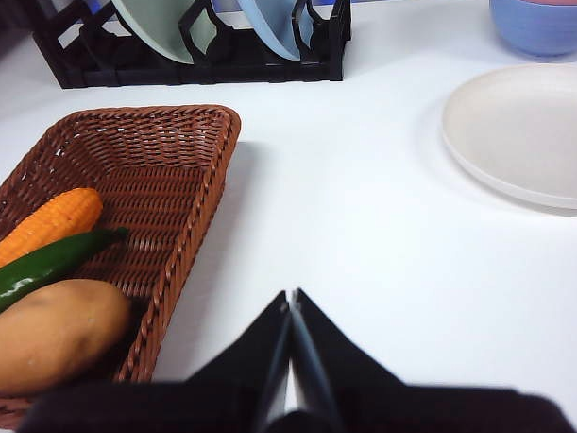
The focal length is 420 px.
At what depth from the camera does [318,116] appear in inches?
19.31

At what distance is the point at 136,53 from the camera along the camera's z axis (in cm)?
62.5

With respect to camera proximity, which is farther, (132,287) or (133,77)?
(133,77)

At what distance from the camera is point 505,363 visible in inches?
10.69

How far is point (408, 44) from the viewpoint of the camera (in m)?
0.577

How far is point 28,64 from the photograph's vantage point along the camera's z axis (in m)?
0.700

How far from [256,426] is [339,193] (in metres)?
0.336

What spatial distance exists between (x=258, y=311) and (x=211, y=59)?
38.4 centimetres

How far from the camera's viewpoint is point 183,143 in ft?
1.385

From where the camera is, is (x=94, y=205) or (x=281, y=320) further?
(x=94, y=205)

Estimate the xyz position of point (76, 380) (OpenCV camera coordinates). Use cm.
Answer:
(-13.2, 10.2, 26.6)

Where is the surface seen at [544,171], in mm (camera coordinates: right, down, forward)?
(224, -39, 373)

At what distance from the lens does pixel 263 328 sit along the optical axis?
0.101m

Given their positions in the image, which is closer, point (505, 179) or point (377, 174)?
point (505, 179)

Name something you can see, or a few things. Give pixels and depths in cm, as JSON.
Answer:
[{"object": "black plate rack", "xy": [204, 55], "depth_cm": 57.6}, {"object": "smooth tan egg-shaped potato", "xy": [48, 335], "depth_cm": 24.4}, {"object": "glossy dark green curved cucumber", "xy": [39, 268], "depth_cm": 29.2}, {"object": "ridged orange-yellow plastic corn", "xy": [47, 225], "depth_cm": 33.3}]

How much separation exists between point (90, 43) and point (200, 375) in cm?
63.8

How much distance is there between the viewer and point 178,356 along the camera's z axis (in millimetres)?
307

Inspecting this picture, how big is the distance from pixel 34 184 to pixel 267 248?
8.48 inches
